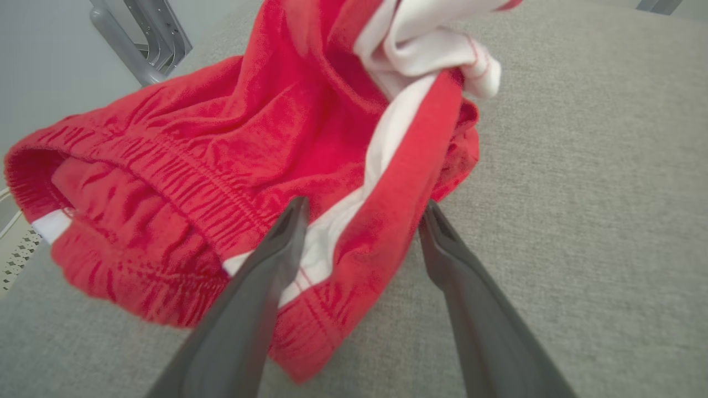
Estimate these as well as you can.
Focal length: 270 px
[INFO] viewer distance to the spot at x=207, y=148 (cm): 10.0
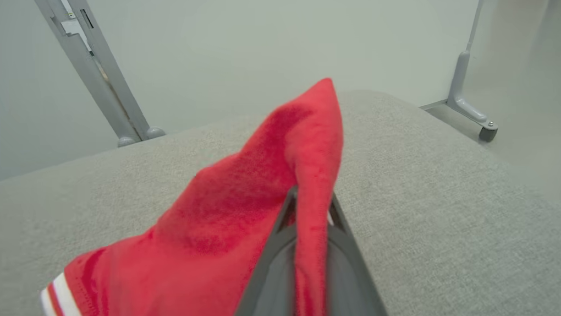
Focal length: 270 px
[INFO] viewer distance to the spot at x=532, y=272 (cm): 15.8
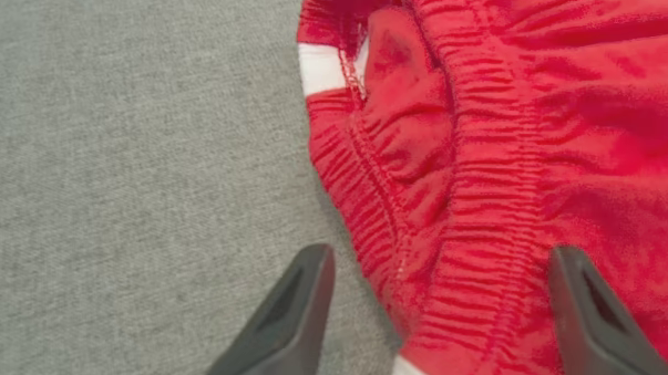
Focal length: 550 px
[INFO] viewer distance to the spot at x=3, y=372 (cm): 13.1
